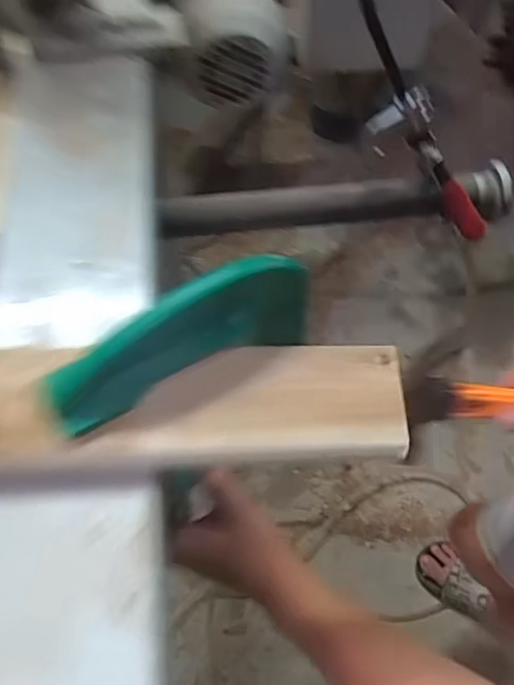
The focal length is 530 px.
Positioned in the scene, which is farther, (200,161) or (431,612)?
(200,161)

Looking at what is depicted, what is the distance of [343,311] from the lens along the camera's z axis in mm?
1286

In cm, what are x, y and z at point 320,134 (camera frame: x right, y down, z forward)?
(19.3, -62.8, 152.3)

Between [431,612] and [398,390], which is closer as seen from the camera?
[398,390]

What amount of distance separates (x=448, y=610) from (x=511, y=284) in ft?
2.551

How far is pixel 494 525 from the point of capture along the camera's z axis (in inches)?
24.60

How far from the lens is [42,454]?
21.8 centimetres

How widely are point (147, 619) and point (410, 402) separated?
0.278 meters

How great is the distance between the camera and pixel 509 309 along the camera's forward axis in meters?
1.315

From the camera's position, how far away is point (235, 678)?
98.5cm

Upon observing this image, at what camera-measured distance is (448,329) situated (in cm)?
130.9

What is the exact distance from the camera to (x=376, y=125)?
1.178 feet

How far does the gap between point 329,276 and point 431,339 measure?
0.306 metres

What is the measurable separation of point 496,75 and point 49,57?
1749mm

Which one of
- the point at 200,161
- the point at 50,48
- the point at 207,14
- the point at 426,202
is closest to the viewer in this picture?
the point at 50,48

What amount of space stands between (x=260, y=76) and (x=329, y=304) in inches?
29.45

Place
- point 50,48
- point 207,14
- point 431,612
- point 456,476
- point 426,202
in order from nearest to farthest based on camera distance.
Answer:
1. point 50,48
2. point 426,202
3. point 207,14
4. point 431,612
5. point 456,476

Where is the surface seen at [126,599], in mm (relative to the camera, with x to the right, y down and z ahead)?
(-49, 96, 215)

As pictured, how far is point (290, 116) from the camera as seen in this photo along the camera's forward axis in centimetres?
144.7

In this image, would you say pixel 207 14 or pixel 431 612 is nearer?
pixel 207 14

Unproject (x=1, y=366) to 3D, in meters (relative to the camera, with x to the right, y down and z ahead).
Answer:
(-0.104, 0.009, 0.227)

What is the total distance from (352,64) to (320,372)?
0.899 m

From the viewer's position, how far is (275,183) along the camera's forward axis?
1503 mm
